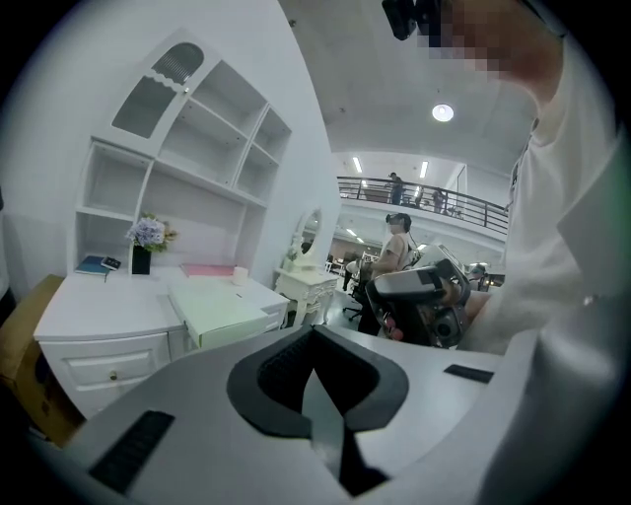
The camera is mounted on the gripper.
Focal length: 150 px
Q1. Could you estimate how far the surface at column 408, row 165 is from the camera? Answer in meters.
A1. I'd estimate 4.078m.

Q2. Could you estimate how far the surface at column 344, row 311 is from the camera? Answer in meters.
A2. I'd estimate 2.890m.

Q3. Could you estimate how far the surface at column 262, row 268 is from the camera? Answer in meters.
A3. I'd estimate 1.397m.

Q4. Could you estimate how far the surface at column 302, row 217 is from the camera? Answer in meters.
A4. I'd estimate 1.736m.

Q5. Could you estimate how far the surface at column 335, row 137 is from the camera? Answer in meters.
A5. I'd estimate 4.364m.

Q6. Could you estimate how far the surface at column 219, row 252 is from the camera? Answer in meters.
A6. I'd estimate 0.982m.

